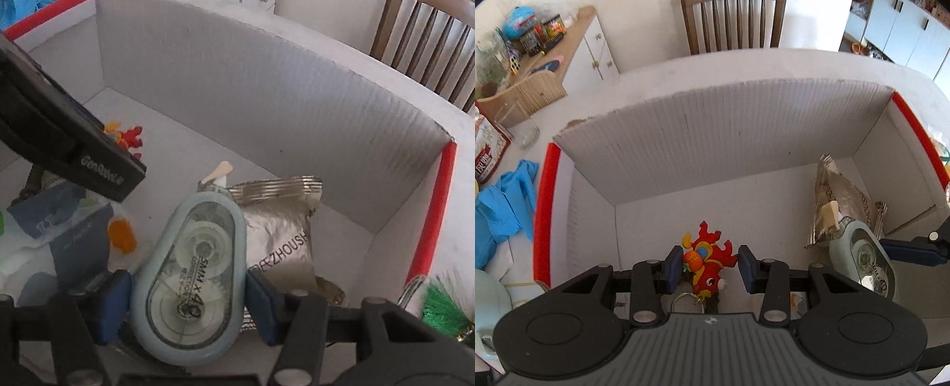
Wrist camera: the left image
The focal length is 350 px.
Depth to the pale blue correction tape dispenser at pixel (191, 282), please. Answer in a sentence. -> The depth of the pale blue correction tape dispenser at pixel (191, 282) is 13.3 centimetres.
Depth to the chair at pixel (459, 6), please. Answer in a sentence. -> The depth of the chair at pixel (459, 6) is 70.0 centimetres.
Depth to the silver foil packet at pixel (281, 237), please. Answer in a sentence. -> The depth of the silver foil packet at pixel (281, 237) is 19.1 centimetres.
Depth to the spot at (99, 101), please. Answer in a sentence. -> The depth of the spot at (99, 101) is 29.9 centimetres.
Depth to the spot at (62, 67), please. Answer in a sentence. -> The depth of the spot at (62, 67) is 24.6 centimetres.
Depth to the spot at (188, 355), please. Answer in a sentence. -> The depth of the spot at (188, 355) is 11.6 centimetres.
